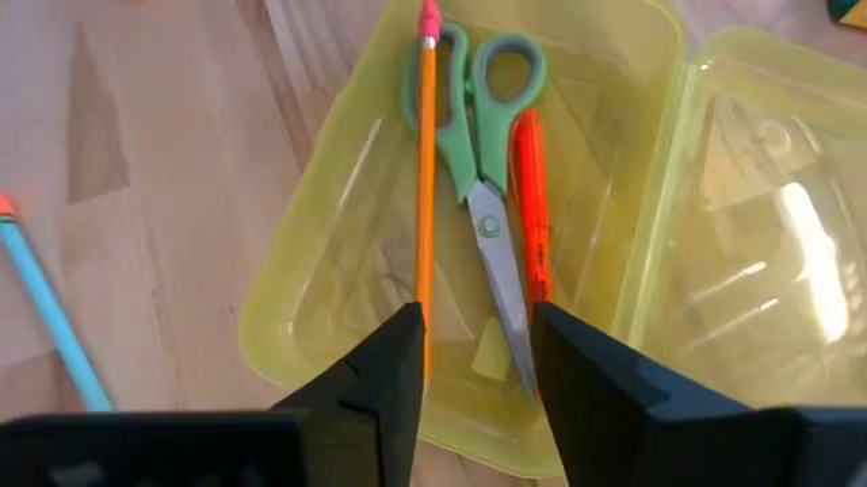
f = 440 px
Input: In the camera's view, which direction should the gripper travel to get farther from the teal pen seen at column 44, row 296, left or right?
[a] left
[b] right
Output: [b] right
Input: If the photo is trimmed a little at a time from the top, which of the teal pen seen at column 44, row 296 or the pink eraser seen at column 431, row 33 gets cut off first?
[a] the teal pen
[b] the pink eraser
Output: [b] the pink eraser
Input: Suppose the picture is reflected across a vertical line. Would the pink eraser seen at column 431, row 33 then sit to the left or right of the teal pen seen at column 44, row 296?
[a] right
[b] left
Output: [b] left
